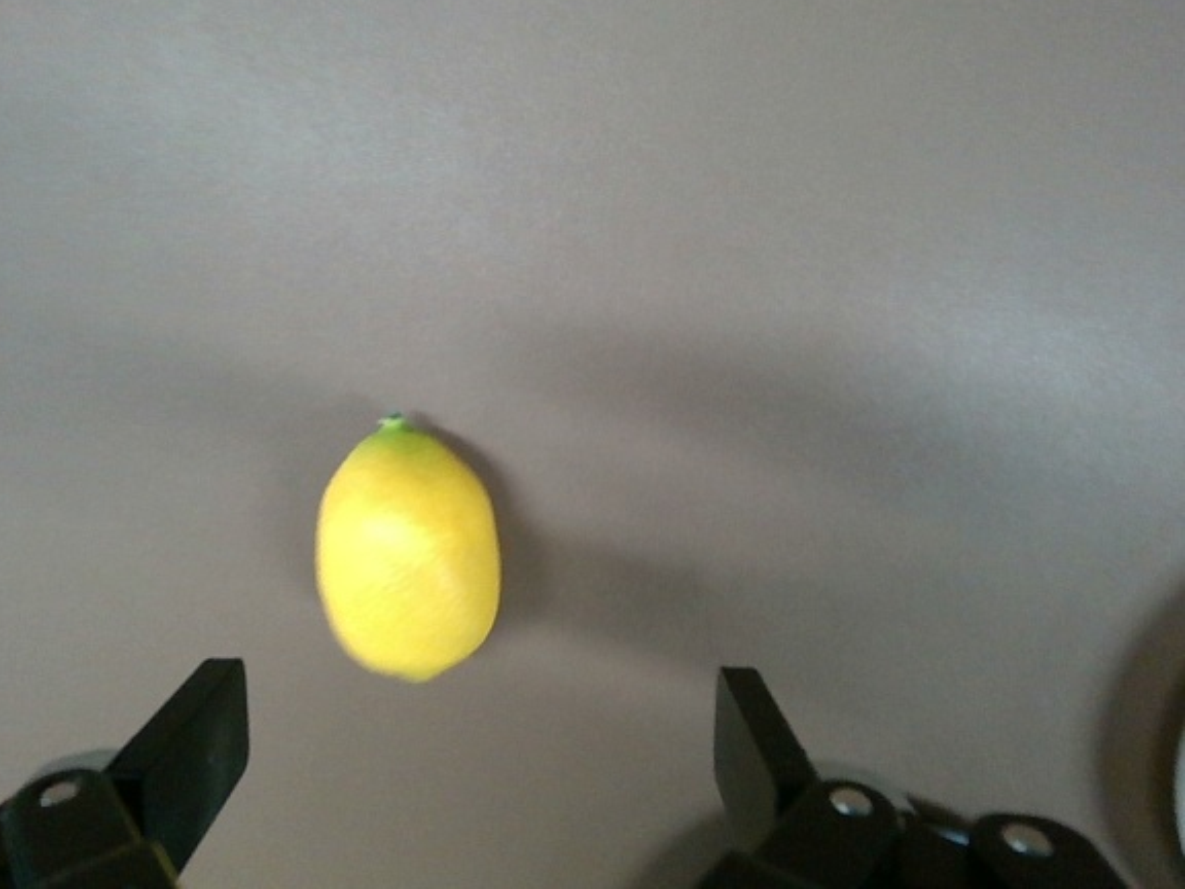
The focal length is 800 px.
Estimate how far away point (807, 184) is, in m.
0.28
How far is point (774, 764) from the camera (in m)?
0.12
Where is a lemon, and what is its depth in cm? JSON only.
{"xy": [406, 548], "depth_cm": 24.3}
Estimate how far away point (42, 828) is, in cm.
9.8
